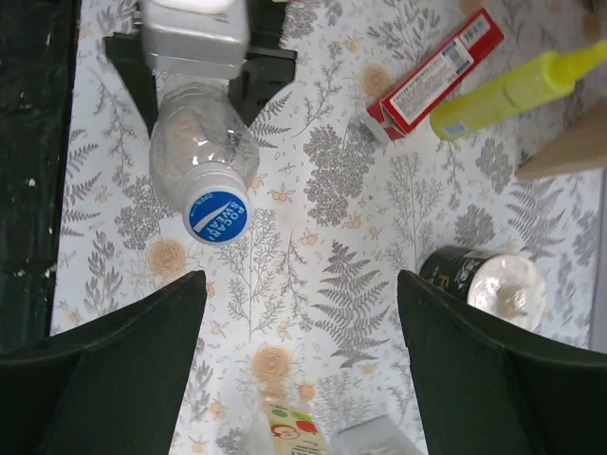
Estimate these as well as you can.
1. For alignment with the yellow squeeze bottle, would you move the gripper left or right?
Right.
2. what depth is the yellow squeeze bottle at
319 millimetres.
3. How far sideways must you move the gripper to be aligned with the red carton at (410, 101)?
123 millimetres right.
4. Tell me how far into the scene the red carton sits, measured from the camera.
428 millimetres.
